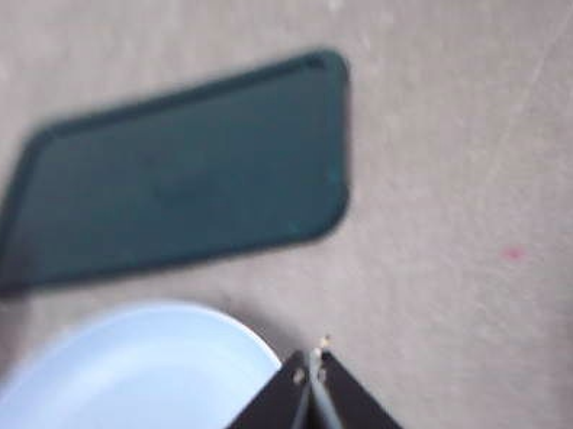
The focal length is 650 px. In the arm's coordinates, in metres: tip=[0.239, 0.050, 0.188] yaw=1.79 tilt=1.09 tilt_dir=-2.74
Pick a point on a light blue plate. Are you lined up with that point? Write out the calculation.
Light blue plate: pixel (115, 406)
Where the gripper would land if lowered vertically: below the picture
Gap right in the picture ≈ -0.173 m
Gap up in the picture ≈ 0.102 m
Picture right, in the arm's axes = (cos(yaw), sin(yaw)) = (cos(1.79), sin(1.79)) = (-0.217, 0.976)
Picture up, in the arm's axes = (-sin(yaw), cos(yaw)) = (-0.976, -0.217)
Move = gap right × picture right + gap up × picture up = -0.173 × (-0.217, 0.976) + 0.102 × (-0.976, -0.217) = (-0.062, -0.191) m
New position = tip + move = (0.239, 0.050) + (-0.062, -0.191) = (0.177, -0.141) m
Distance to move = √((-0.062)² + (-0.191)²) = 0.201 m
Lined up (within 0.02 m)? 0.201 ≥ 0.02, so no
